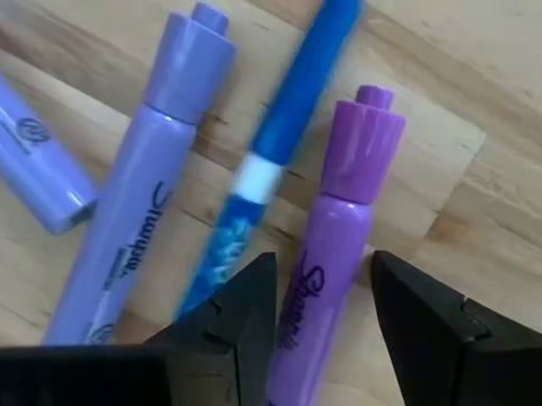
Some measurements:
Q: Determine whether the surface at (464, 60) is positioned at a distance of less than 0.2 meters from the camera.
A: yes
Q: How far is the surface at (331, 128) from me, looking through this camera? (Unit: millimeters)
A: 94 millimeters
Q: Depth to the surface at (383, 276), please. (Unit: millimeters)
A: 91 millimeters
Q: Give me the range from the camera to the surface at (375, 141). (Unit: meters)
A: 0.088 meters
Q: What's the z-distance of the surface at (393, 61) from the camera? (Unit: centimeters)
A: 9.7 centimeters
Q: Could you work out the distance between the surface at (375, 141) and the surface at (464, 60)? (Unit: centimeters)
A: 3.6 centimeters
